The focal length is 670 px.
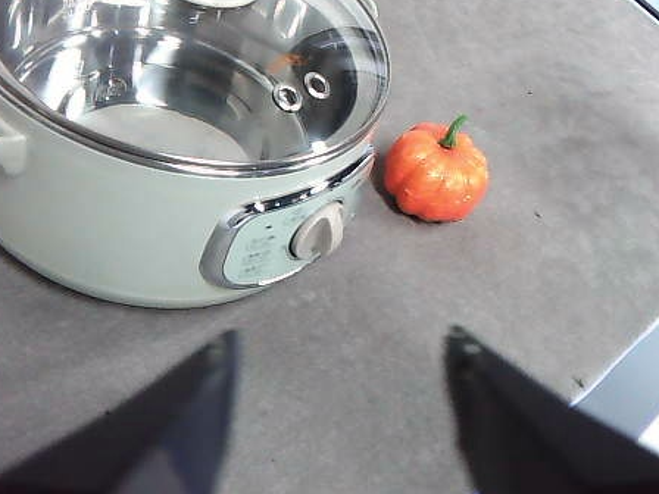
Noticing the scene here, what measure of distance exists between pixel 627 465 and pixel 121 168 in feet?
0.86

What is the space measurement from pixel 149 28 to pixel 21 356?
227 millimetres

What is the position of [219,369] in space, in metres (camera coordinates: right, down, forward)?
(-0.019, 0.021, 0.115)

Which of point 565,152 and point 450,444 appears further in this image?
point 565,152

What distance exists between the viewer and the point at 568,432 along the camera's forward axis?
0.294ft

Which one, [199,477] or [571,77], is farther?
[571,77]

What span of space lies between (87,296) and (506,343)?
0.29 m

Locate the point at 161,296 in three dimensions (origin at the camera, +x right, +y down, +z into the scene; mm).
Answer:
(-92, 27, 371)

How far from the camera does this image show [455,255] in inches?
20.58

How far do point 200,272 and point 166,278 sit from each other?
0.02 metres

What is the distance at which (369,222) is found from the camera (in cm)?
51.4

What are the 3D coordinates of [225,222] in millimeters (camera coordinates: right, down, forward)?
(-51, -12, 331)

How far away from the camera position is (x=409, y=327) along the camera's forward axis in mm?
465

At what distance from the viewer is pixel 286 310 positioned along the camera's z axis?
0.44 metres

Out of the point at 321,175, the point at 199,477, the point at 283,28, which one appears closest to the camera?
the point at 199,477

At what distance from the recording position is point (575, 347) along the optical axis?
1.652 ft

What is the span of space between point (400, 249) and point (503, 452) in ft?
1.34

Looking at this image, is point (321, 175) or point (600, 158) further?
point (600, 158)

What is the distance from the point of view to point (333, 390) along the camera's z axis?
16.37 inches

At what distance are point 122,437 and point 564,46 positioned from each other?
823 millimetres

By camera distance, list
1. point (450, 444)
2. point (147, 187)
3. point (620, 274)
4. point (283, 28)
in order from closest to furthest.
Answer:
point (147, 187) → point (450, 444) → point (283, 28) → point (620, 274)

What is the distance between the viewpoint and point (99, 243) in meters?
0.34

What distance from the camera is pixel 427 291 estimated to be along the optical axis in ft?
1.61
